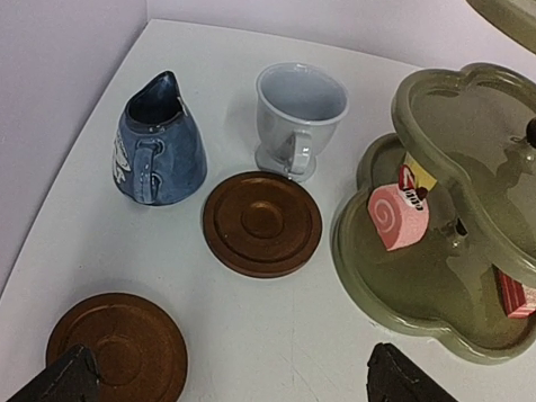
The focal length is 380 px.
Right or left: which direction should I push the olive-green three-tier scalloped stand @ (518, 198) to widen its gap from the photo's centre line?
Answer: right
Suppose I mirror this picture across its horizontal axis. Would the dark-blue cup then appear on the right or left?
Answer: left
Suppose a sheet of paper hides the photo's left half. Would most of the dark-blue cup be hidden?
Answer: yes
